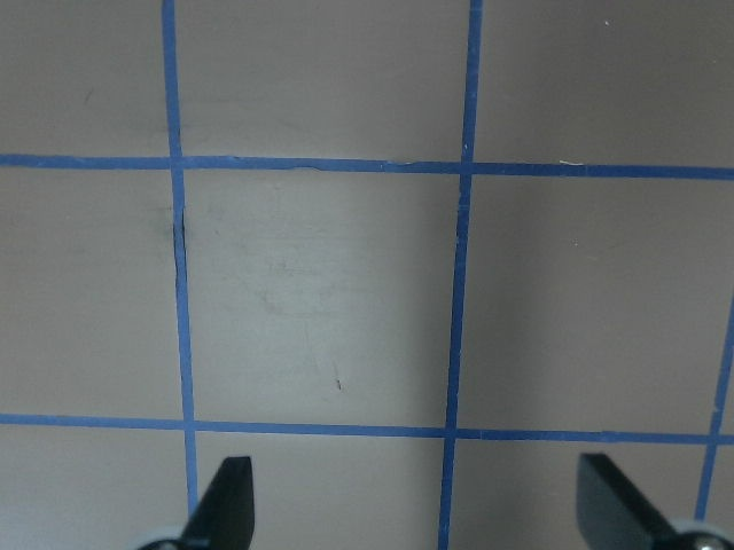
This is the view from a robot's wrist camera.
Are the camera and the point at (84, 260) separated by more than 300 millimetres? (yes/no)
Yes
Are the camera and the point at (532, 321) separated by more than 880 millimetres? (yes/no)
No
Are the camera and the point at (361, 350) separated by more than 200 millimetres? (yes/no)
Yes
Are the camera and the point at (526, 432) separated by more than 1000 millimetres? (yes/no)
No
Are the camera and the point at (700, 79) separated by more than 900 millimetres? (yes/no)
No
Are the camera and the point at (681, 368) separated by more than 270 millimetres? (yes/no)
Yes
